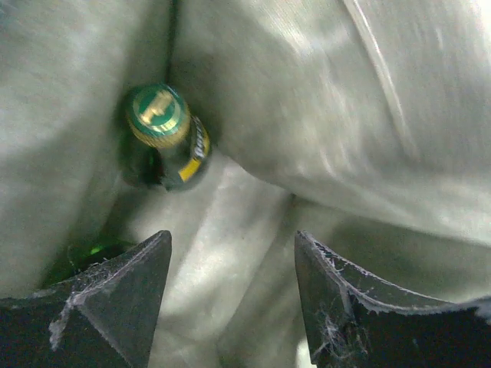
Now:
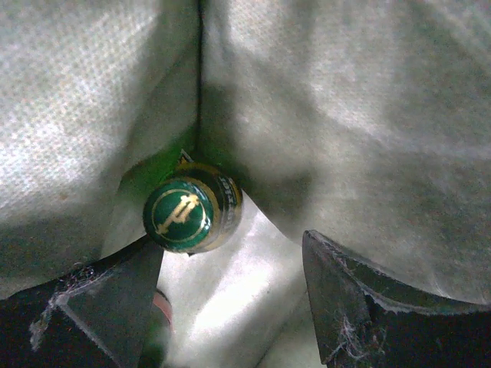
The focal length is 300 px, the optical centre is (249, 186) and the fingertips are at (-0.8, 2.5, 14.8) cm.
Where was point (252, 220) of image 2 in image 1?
[222, 174]
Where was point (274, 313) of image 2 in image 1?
[249, 257]
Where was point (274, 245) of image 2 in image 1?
[244, 195]
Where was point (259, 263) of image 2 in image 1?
[232, 212]
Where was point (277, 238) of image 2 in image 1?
[247, 187]
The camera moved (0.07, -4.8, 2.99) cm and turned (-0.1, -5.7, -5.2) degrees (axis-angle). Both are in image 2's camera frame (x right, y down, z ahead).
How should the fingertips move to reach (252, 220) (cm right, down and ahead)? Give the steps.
In image 1: (222, 174)
Lens distortion: small
Without the rotation = (222, 174) rotated by (0.1, 5.7, 5.2) degrees = (253, 172)
Shift in y = 172 - 220 = -48 px
Pixels from centre = 172 - 186 = -14 px
Depth = (focal length × move down - pixels from centre × move ahead) / shift = (300 × (-4.8) - (-14) × 2.99) / (-48) = (-1440 - (-41.86)) / (-48) = -1398.14 / (-48) = 29.1 cm
Right of the camera = (x - centre x) × depth / focal length = (252 - 249) × 29.1 / 300 = 0.3 cm
Down from the camera = (y - centre y) × depth / focal length = (220 - 186) × 29.1 / 300 = 3.3 cm
Offset = (right, down, depth) - fingertips = (0.3, 3.3, 29.1) - (-0.8, 2.5, 14.8) = (1.1, 0.8, 14.3) cm
Between the fingers? no
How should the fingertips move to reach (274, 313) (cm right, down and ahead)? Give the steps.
In image 1: (249, 257)
Lens distortion: small
Without the rotation = (249, 257) rotated by (0.1, 5.7, 5.2) degrees = (272, 258)
Shift in y = 258 - 313 = -55 px
Pixels from centre = 258 - 186 = 72 px
Depth = (focal length × move down - pixels from centre × move ahead) / shift = (300 × (-4.8) - 72 × 2.99) / (-55) = (-1440 - 215.28) / (-55) = -1655.28 / (-55) = 30.1 cm
Right of the camera = (x - centre x) × depth / focal length = (274 - 249) × 30.1 / 300 = 2.5 cm
Down from the camera = (y - centre y) × depth / focal length = (313 - 186) × 30.1 / 300 = 12.7 cm
Offset = (right, down, depth) - fingertips = (2.5, 12.7, 30.1) - (-0.8, 2.5, 14.8) = (3.3, 10.2, 15.3) cm
Between the fingers? no
